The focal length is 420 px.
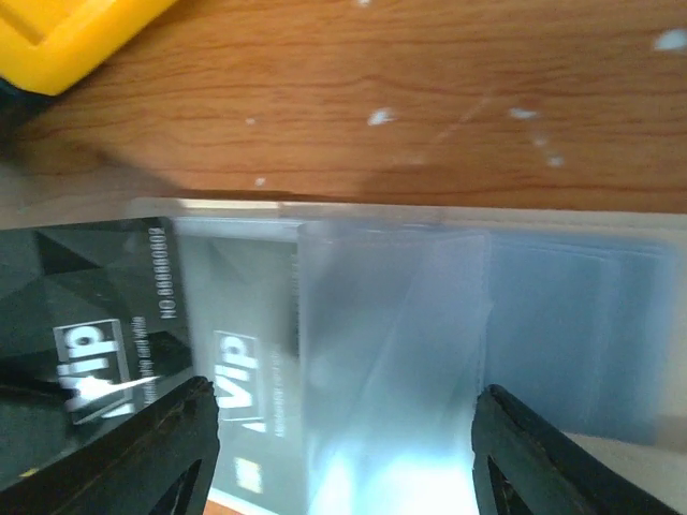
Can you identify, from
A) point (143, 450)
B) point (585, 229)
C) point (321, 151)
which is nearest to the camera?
point (143, 450)

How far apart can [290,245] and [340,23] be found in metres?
0.056

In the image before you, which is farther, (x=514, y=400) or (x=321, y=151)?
(x=321, y=151)

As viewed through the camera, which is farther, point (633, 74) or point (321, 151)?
point (321, 151)

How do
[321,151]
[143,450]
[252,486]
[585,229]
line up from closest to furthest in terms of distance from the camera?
[143,450] < [585,229] < [321,151] < [252,486]

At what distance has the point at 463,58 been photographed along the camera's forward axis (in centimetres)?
9.1

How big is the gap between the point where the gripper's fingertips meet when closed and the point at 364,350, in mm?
16

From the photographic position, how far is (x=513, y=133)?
89 mm

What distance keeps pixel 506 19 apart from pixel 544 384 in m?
0.079

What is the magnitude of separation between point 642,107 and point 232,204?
100mm

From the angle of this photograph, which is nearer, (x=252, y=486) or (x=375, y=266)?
(x=375, y=266)

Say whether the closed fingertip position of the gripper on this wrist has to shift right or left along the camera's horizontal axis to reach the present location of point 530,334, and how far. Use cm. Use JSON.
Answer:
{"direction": "right", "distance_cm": 4.0}

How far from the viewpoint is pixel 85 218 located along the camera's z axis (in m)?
0.153

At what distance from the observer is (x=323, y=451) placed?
0.391 feet

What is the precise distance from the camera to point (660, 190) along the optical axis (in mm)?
80

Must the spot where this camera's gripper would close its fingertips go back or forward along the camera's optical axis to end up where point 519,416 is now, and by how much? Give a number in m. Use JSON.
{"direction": "back", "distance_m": 0.020}

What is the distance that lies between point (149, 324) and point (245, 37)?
0.283 ft

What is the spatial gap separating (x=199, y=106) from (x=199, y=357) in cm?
7.5

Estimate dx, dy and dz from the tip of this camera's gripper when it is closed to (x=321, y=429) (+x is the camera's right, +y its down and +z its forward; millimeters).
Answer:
(-8, 16, 22)

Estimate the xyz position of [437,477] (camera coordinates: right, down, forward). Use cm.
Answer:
(2.5, 5.8, 10.9)

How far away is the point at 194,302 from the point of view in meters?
0.125

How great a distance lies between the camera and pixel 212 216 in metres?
0.122

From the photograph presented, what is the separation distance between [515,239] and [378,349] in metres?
0.043

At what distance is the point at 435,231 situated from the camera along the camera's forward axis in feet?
0.323

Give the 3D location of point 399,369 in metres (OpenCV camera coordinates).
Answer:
(0.014, 0.029, 0.107)

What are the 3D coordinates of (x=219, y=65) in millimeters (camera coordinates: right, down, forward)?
(-35, -53, 118)

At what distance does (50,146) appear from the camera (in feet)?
0.508
